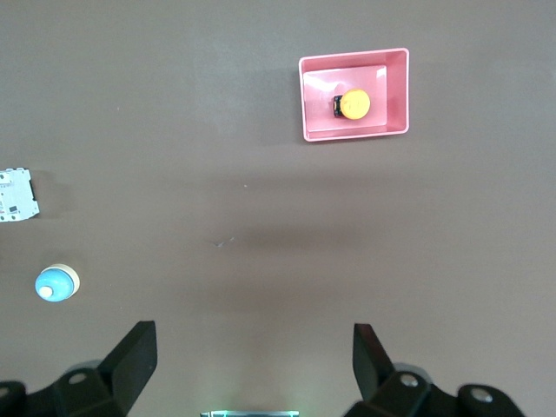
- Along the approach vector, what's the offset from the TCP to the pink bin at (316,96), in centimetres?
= 37
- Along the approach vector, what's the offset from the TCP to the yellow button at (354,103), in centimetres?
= 29
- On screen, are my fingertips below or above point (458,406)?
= above
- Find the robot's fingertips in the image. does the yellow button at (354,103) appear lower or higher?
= higher
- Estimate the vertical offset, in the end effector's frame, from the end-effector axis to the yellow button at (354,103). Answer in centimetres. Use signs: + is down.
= -17
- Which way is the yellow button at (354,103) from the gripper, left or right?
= right
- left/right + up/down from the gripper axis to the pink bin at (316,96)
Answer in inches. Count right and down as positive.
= [+3, -7]
